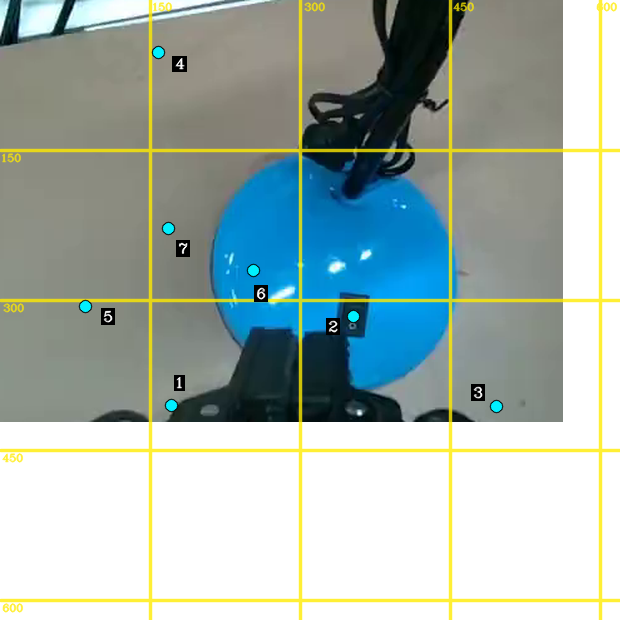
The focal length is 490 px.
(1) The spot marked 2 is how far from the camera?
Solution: It's 9.1 inches away.
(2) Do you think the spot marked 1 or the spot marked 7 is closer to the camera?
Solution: The spot marked 1 is nearer.
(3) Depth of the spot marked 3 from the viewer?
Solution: Its depth is about 10.1 inches.
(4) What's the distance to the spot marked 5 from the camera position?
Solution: Its depth is about 9.9 inches.
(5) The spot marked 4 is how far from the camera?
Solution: 12.6 inches, roughly.
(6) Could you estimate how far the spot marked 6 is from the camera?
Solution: Depth: 10.3 inches.
